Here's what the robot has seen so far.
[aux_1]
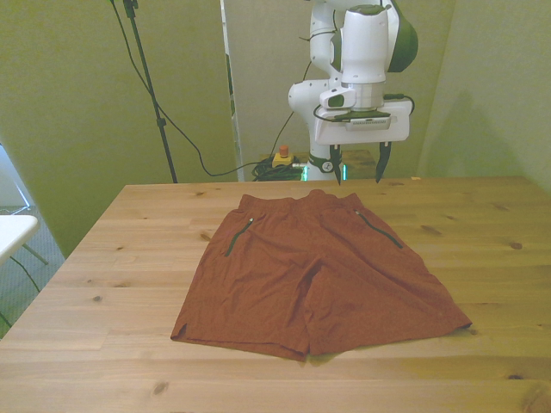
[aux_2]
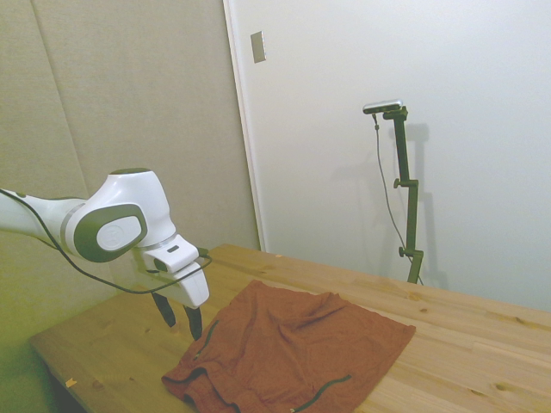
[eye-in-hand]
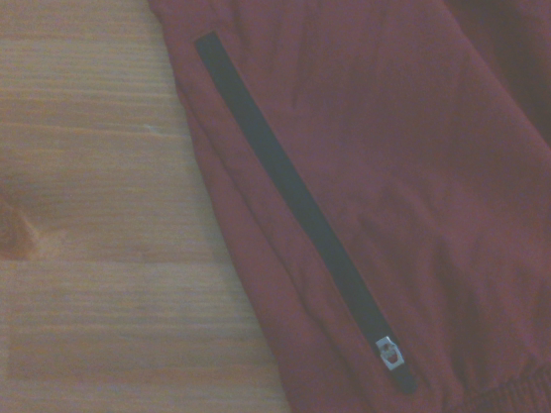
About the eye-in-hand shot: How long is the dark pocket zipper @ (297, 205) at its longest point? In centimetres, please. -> Best guess, 16.5 centimetres.
